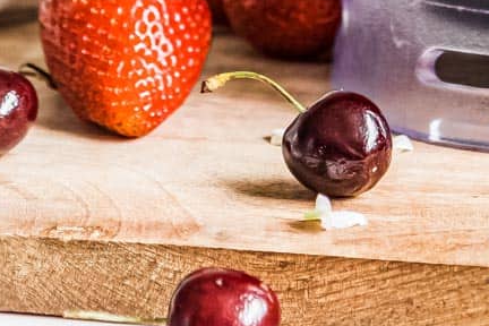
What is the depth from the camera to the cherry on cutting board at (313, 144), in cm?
100.4
